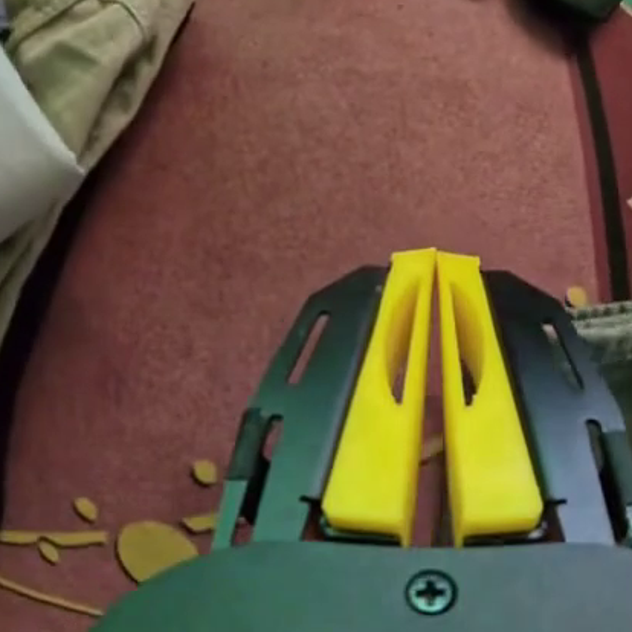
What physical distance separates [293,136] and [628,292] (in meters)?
0.362

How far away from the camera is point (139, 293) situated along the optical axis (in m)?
0.369

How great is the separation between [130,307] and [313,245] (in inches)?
6.69

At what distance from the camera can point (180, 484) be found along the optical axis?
13.89 inches

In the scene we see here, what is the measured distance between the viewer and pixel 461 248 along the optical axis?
358 mm

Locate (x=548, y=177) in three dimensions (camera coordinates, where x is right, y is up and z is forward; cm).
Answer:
(22.5, 13.5, 36.3)

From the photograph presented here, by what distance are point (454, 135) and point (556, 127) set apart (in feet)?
0.392

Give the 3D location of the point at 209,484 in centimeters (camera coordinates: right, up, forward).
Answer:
(-9.3, -13.9, 35.0)

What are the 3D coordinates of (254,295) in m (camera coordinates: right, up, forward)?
(-0.052, 0.016, 0.364)

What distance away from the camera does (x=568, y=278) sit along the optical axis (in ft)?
1.154

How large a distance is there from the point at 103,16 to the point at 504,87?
389mm

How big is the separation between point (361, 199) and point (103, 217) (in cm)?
24.0

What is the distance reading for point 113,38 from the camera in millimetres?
287

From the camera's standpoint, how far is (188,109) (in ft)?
1.260

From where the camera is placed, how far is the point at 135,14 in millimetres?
293

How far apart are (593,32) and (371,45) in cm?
29.9

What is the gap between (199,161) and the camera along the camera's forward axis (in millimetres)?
378

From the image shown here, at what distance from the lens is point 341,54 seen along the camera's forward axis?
0.383 meters
